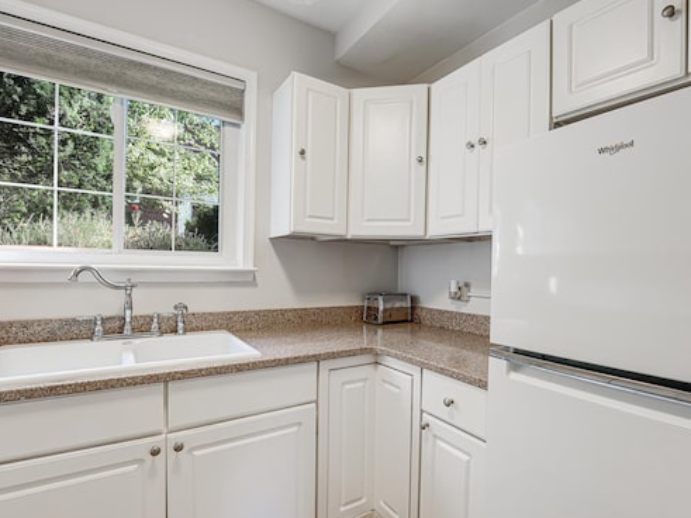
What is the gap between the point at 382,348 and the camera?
151cm

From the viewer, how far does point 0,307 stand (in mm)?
1457

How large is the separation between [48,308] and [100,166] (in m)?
0.65

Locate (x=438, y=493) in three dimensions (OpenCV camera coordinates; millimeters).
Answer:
(327, 822, 1245)

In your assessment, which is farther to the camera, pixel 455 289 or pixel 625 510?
pixel 455 289

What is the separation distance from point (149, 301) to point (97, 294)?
19 cm

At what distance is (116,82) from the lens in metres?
1.66

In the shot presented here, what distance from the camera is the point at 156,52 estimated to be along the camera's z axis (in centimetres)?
174

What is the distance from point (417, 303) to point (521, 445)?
1.35 metres

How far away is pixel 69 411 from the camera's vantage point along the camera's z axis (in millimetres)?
1059

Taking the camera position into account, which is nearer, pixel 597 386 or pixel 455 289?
pixel 597 386

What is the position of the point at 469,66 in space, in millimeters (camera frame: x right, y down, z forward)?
(530, -811, 1587)

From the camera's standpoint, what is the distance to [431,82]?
7.44 feet

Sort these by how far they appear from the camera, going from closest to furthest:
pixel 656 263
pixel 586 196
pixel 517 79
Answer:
pixel 656 263
pixel 586 196
pixel 517 79

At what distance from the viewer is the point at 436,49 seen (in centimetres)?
205

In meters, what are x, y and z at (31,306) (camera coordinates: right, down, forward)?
(-1.21, 0.19, 1.50)

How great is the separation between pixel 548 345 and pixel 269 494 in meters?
1.11

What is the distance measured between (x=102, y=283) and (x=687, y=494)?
1885mm

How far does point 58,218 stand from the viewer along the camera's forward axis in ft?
5.40

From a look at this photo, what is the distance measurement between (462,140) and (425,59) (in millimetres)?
829

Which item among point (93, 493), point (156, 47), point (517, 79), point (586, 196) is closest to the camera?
point (586, 196)

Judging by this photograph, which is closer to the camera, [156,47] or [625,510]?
[625,510]

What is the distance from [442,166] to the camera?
171 centimetres
